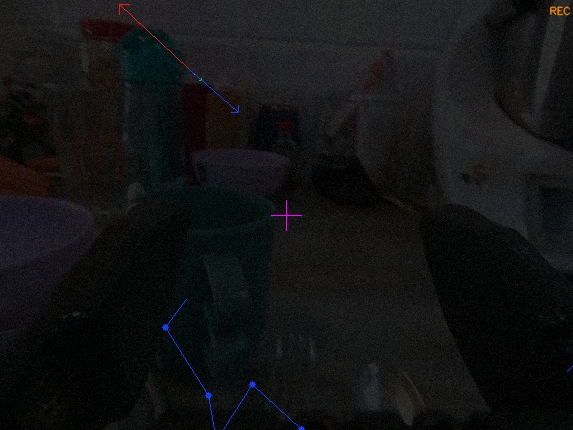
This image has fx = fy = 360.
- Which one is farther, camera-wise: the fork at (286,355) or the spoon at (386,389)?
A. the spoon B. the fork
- B. the fork
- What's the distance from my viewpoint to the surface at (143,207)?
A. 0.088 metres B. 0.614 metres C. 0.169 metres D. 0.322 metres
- A. 0.088 metres
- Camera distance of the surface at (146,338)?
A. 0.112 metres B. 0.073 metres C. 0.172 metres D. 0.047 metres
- B. 0.073 metres
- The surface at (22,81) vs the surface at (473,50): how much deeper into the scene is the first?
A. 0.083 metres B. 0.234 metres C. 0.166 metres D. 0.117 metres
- C. 0.166 metres
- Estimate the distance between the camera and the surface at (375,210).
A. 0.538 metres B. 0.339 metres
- A. 0.538 metres
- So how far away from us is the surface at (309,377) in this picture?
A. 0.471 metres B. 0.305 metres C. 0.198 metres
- C. 0.198 metres
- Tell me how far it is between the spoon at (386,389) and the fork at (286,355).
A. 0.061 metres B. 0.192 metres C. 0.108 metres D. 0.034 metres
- A. 0.061 metres
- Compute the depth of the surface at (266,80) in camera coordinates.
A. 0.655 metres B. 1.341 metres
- A. 0.655 metres
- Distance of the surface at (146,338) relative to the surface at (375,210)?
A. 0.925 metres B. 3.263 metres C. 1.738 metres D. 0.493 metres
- D. 0.493 metres
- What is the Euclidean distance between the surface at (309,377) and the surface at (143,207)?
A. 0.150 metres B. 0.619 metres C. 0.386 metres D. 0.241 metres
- A. 0.150 metres
